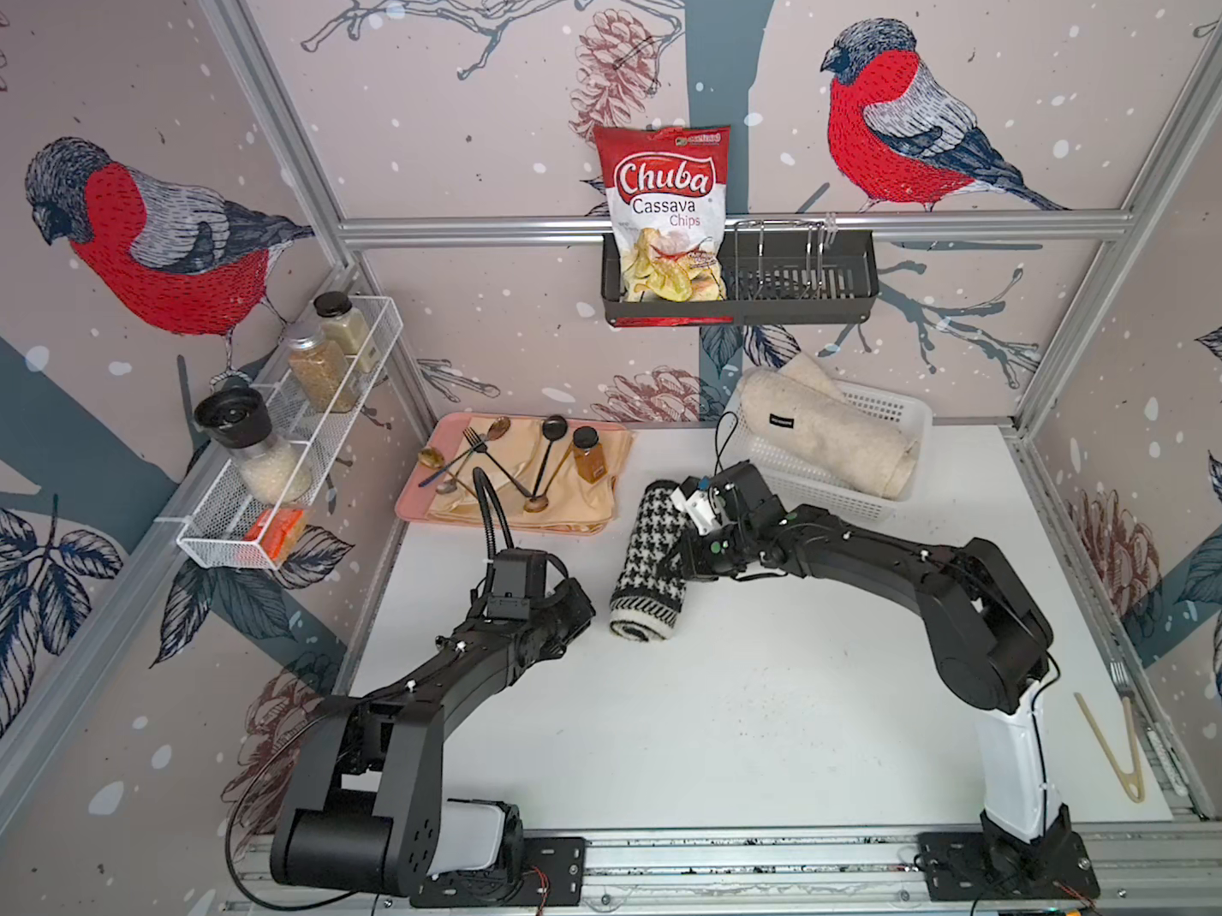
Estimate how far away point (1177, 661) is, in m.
0.909
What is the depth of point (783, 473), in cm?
105.9
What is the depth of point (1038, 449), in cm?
125.1
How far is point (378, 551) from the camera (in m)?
1.101
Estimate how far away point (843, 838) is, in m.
0.778
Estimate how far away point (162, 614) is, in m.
0.664
